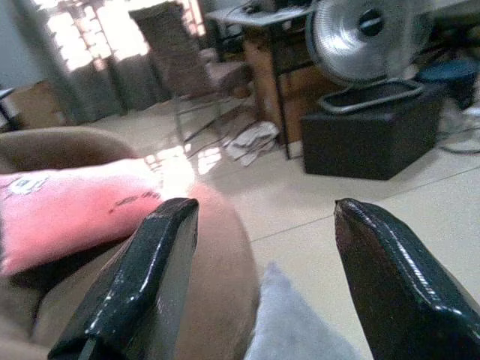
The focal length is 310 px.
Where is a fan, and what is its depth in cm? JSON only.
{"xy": [364, 41], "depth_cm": 114.7}
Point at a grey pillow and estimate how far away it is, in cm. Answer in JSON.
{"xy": [289, 331], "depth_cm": 56.1}
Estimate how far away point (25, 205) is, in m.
0.65
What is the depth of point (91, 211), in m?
0.69
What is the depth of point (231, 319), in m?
0.56
